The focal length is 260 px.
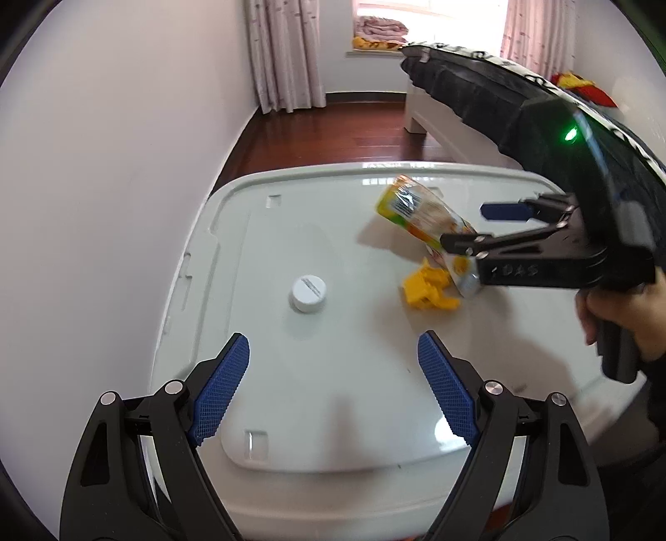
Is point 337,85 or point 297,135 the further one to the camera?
point 337,85

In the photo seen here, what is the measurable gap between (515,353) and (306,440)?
0.658 feet

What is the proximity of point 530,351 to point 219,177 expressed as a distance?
1.095 m

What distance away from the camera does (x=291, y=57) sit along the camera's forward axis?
1271 millimetres

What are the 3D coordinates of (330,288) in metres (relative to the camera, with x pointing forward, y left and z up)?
(0.245, 0.005, -0.016)

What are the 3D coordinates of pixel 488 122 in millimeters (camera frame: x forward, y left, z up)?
(568, -455, 445)

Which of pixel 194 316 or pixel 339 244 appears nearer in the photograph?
pixel 194 316

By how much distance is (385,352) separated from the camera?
20.4 centimetres

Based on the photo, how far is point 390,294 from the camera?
23.8 cm

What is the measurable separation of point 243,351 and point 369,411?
11.9 centimetres

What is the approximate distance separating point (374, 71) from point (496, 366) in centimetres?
212.1

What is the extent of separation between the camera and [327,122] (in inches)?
56.77

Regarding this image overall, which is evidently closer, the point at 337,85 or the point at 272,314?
the point at 272,314

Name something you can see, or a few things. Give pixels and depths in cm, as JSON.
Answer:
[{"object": "white cap", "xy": [308, 293], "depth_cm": 22.5}]

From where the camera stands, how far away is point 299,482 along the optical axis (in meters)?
0.138

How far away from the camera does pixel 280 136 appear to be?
1347 millimetres

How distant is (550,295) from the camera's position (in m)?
0.223

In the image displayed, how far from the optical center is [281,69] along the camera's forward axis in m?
1.319
